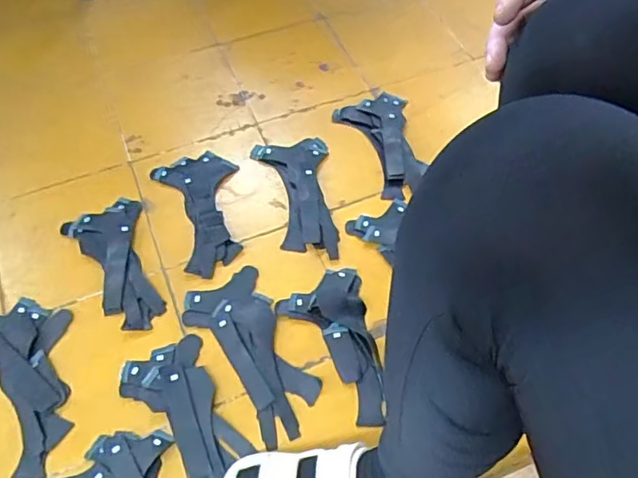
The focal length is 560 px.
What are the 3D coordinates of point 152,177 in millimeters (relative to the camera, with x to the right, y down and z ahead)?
(-243, -90, 836)

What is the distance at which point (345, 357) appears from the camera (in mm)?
684

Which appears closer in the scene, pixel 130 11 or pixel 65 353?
pixel 65 353

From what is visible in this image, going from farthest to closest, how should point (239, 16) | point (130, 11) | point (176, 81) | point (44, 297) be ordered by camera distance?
1. point (239, 16)
2. point (130, 11)
3. point (176, 81)
4. point (44, 297)

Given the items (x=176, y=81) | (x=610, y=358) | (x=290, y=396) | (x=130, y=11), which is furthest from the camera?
(x=130, y=11)

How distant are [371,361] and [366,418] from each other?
0.067m

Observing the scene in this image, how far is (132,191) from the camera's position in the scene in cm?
81.7

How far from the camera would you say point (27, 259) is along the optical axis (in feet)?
2.501

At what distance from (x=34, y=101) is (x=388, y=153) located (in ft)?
1.865

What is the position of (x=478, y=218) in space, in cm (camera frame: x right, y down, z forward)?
(7.4, -1.0, 25.5)

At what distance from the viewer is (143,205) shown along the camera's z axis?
0.807 m

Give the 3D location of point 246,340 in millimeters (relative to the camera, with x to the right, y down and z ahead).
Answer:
(-90, 127, 704)

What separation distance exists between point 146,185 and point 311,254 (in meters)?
0.264

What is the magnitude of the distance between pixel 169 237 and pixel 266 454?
324 mm

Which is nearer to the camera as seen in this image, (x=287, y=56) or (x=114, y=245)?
(x=114, y=245)

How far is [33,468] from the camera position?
2.075 ft

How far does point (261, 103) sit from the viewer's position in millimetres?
908

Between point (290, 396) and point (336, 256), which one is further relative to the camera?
point (336, 256)

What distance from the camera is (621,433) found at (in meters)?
0.253

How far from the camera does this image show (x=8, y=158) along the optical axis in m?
0.866

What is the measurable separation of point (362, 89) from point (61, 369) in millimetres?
600

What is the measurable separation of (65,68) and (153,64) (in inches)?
5.85

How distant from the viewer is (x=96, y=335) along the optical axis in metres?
0.710
